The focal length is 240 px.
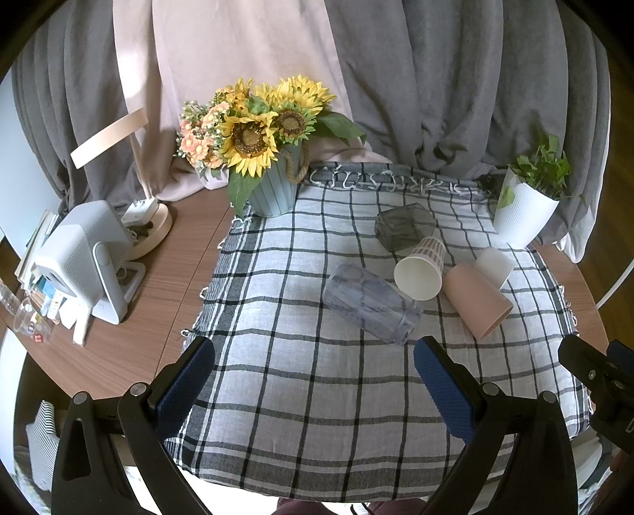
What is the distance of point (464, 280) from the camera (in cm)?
30.2

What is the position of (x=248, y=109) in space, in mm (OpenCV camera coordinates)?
(-91, -221, 276)

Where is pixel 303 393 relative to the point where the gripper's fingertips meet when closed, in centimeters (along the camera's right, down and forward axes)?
(-1.2, 11.7, 13.9)

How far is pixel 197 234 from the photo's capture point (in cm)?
48.0

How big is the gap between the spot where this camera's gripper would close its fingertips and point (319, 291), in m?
0.237

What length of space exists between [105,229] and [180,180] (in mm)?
351

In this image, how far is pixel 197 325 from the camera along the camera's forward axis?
1.096 ft

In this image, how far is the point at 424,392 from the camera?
0.844 feet

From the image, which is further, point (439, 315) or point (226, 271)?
point (226, 271)

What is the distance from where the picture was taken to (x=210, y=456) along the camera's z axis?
0.211m

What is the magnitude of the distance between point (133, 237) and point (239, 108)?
13.86 inches

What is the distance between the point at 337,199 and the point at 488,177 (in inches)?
16.31

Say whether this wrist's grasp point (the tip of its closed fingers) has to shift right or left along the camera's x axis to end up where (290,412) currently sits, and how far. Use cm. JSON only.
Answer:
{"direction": "left", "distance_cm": 2.8}

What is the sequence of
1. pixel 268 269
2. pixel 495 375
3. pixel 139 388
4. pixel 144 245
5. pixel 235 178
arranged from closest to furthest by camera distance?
pixel 139 388 < pixel 495 375 < pixel 235 178 < pixel 268 269 < pixel 144 245

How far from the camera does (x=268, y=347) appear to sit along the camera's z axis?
31.1cm

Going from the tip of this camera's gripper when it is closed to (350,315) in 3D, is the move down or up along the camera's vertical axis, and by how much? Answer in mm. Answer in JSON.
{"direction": "down", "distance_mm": 24}

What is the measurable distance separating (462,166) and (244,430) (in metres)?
0.655

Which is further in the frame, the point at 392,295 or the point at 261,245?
the point at 261,245

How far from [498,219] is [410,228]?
260 mm

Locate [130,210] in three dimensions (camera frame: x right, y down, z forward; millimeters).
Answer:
(-454, -145, 465)

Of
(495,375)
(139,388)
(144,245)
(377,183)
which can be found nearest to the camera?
(139,388)

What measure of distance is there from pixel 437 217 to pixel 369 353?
0.344 metres

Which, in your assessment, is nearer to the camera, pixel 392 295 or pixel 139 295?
pixel 392 295

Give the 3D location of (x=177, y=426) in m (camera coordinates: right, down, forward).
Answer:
(-0.049, 0.057, 0.063)

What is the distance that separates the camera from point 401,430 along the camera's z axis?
0.755ft

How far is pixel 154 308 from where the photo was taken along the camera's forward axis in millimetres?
361

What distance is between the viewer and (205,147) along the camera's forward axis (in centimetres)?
27.7
